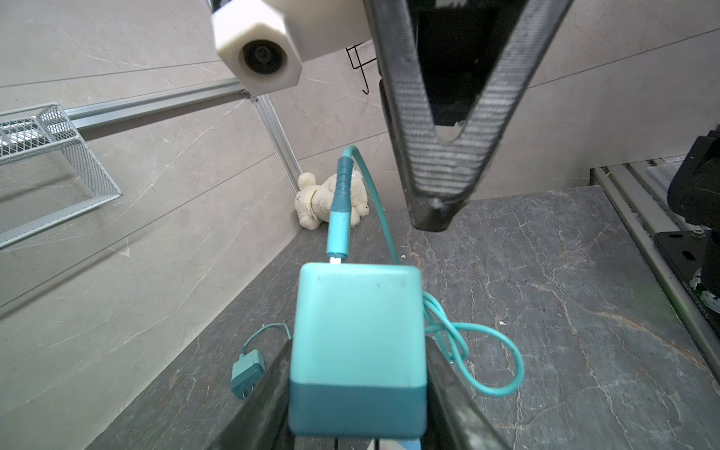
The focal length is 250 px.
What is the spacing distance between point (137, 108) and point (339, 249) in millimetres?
609

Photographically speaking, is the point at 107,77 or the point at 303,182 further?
the point at 303,182

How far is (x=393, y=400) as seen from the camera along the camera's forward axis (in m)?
0.071

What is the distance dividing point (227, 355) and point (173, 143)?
427 millimetres

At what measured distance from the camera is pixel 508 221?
0.457m

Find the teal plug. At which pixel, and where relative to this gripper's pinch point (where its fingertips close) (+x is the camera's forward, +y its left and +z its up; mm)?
(358, 311), offset (-17, 0, 23)

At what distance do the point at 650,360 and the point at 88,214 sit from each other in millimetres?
764

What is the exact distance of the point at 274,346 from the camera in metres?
0.413

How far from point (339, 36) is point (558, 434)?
0.320 meters

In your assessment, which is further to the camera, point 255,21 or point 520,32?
point 255,21

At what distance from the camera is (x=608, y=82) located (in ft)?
1.400

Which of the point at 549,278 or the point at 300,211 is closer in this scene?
the point at 549,278

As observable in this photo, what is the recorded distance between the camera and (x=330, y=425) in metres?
0.071

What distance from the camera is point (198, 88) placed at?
22.61 inches

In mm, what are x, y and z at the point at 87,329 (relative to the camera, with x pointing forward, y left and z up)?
(417, 453, -182)

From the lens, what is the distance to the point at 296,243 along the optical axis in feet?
2.378

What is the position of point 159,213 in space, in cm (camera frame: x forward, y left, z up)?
(51.4, 41.1, 0.0)

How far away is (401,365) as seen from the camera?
0.073m
